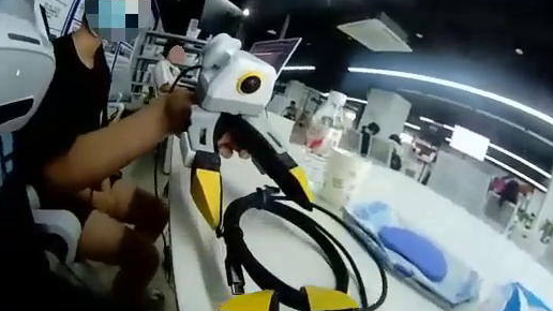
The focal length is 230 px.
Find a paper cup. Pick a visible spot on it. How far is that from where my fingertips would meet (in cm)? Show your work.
Where the fingertips would meet: pixel (304, 280), depth ≈ 12.8 cm
Paper cup: pixel (346, 173), depth ≈ 33.5 cm
Forward = object depth − fingertip depth = 33.5 − 12.8 = 20.7 cm
Right of the fingertips ≈ 8.2 cm
Down from the fingertips ≈ -7.7 cm
Total distance = √(forward² + right² + down²) = √(20.7² + 8.2² + (-7.7)²) = 23.6 cm
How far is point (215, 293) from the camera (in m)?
0.138
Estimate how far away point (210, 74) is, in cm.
21.1
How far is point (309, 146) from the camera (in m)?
0.398
